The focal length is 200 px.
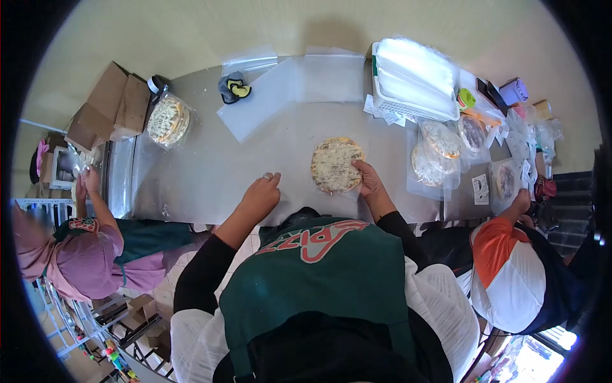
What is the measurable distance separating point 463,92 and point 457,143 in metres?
0.19

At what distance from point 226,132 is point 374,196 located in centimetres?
49.3

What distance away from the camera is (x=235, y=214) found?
14.59 inches

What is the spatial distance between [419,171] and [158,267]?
1.03 metres

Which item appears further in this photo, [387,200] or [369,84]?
[369,84]

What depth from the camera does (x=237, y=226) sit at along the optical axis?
366 millimetres

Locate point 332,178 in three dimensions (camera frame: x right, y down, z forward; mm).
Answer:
(60, -40, 513)

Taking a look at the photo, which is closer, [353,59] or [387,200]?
[387,200]

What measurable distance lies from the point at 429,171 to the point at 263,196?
500 millimetres

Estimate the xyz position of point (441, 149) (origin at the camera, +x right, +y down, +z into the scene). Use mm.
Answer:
(409, -136, 494)

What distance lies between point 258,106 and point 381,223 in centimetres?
49.8

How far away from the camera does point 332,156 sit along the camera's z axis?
513mm

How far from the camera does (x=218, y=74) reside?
22.54 inches

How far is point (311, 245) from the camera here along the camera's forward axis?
248 mm

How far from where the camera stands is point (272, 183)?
16.46 inches

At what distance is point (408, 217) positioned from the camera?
1.831 ft

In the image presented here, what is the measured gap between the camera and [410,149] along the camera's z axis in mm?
553

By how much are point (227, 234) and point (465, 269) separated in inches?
29.42

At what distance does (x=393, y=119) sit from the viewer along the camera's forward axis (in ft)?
1.86

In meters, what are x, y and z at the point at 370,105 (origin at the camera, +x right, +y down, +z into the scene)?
(0.200, -0.287, 0.571)
